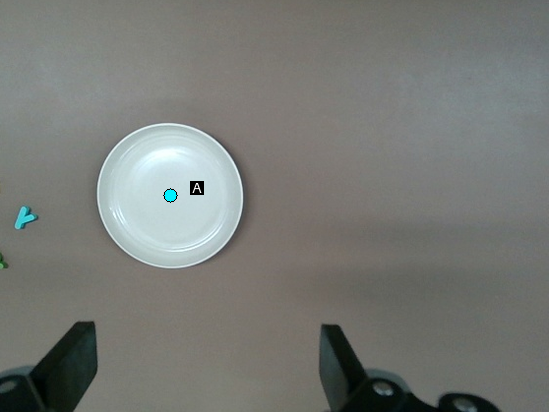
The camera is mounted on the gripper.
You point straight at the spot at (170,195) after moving 7.8 centimetres to the left and 1.5 centimetres up.
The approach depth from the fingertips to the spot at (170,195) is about 37.3 centimetres.
